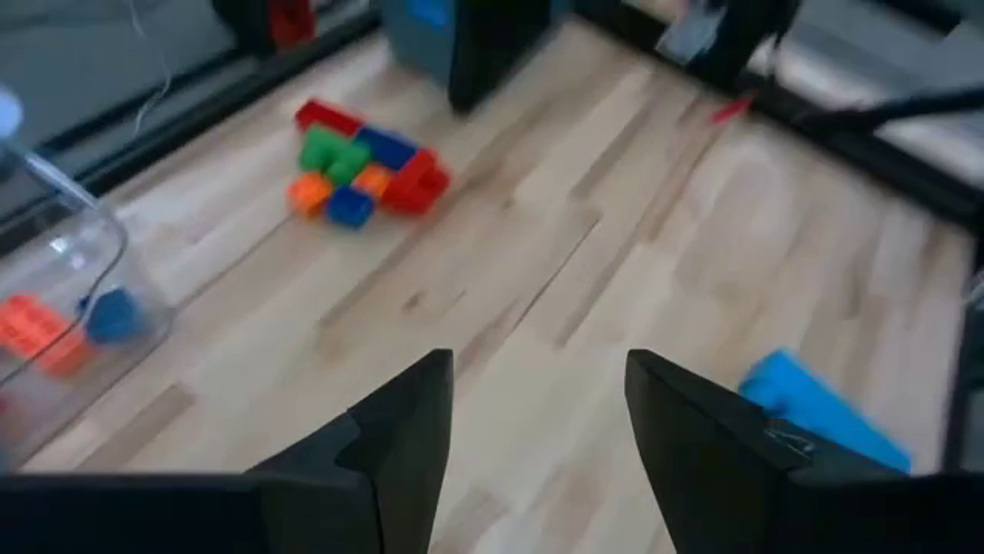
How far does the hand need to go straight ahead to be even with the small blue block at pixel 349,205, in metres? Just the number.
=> 0.344
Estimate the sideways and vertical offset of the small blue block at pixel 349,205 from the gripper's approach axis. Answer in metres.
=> 0.143 left, then 0.032 down
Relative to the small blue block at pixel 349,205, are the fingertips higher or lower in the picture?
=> lower
